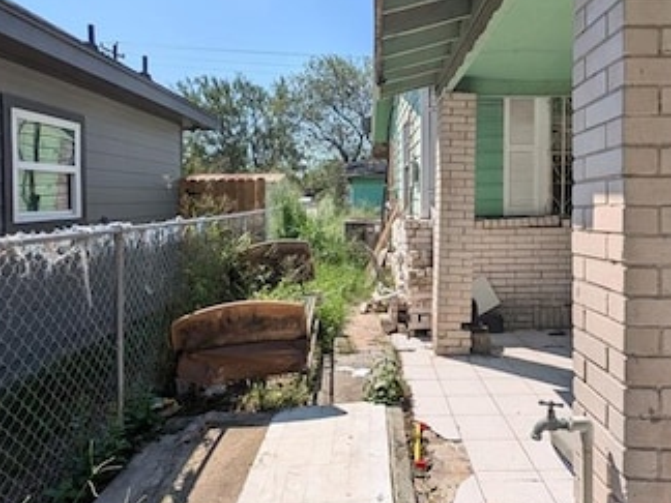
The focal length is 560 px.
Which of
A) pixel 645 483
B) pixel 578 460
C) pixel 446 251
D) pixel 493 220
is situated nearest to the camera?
pixel 645 483

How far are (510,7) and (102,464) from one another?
126 inches

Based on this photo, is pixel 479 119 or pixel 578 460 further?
pixel 479 119

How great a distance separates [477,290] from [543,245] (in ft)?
3.06

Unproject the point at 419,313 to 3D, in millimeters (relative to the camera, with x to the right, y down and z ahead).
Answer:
(919, 642, 6013)

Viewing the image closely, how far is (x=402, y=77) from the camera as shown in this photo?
5188mm

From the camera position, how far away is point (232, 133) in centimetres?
3180

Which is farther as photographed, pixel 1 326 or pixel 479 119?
pixel 479 119

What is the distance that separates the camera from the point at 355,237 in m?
14.0

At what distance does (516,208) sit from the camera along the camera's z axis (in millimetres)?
6253

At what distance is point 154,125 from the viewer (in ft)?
27.8

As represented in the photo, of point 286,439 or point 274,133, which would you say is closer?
point 286,439

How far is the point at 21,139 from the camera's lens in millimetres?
5159

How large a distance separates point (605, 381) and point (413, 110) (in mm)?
6929

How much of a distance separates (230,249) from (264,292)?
32.7 inches

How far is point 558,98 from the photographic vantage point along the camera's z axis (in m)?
6.03

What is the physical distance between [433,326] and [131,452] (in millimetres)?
2975

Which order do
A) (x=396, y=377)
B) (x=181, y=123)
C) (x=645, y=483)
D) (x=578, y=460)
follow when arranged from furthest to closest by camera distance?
(x=181, y=123), (x=396, y=377), (x=578, y=460), (x=645, y=483)

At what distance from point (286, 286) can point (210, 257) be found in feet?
3.15

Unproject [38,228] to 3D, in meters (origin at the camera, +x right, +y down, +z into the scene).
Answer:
(-2.73, -0.24, 5.38)

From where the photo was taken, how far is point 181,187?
31.3ft

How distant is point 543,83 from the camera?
5.34 m

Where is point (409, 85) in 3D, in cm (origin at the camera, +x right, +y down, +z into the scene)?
(75, -168, 546)
